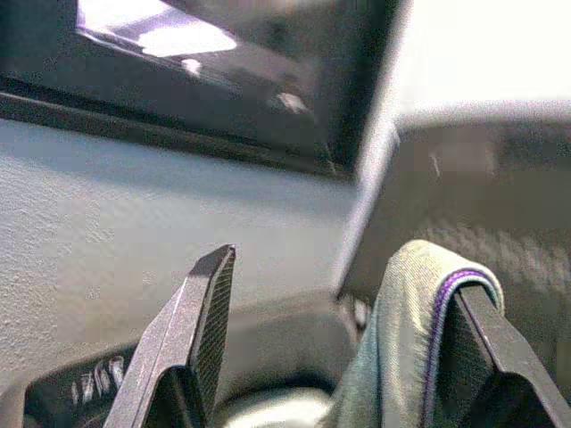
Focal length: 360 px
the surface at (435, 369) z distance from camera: 8 cm.
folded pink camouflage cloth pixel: Folded pink camouflage cloth not visible.
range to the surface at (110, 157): 42 cm.
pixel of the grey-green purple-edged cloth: (406, 348)
